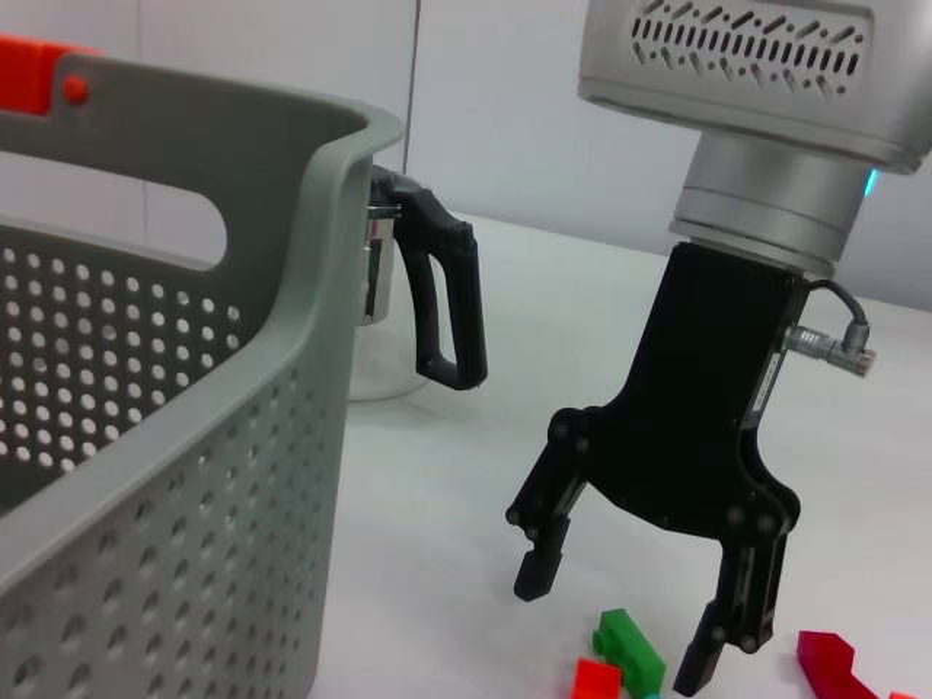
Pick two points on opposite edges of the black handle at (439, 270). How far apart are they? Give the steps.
Actual span ≈ 10.8 cm
Edges: (423, 188), (463, 389)
Apparent span = √((463 - 423)² + (389 - 188)²) = 205 px
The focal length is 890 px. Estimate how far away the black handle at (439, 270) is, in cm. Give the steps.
Depth = focal length · actual span / apparent span = 890 · 10.8 / 205 = 46.9 cm
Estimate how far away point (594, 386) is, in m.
0.55
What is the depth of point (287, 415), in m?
0.21
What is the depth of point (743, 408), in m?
0.27
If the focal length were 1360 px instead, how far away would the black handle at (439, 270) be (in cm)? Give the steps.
Depth = focal length · actual span / apparent span = 1360 · 10.8 / 205 = 71.6 cm
